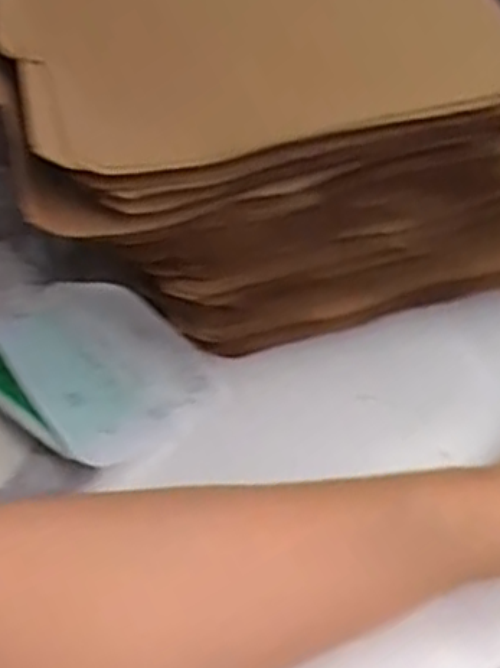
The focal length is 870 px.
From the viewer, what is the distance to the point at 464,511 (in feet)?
0.967

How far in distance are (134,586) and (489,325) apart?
205mm

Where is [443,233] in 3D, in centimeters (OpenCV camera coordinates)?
(8.2, -4.3, 36.6)

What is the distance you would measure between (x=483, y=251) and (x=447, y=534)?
13.9 centimetres

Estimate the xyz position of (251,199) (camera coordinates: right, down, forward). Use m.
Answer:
(0.001, -0.049, 0.318)

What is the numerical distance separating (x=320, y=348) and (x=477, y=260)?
8.0 cm

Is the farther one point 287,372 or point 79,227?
point 287,372

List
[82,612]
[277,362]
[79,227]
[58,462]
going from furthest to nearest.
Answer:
[277,362]
[58,462]
[79,227]
[82,612]

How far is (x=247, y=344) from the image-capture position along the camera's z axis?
37.8 cm

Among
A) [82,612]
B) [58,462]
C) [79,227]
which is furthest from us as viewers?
[58,462]

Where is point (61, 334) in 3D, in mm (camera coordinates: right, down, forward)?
(-79, 0, 372)

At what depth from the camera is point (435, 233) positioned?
1.200ft

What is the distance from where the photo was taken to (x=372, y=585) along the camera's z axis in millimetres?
297

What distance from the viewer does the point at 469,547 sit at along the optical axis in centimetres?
29.5

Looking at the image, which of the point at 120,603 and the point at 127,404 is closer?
the point at 120,603

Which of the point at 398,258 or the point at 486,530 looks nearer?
the point at 486,530

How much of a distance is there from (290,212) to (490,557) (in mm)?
143

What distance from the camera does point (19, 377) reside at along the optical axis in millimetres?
365

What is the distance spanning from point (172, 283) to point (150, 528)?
0.102 metres

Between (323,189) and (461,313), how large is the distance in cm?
11.1

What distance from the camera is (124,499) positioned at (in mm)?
308

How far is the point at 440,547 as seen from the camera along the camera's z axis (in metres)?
0.295

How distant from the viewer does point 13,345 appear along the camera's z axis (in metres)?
0.369
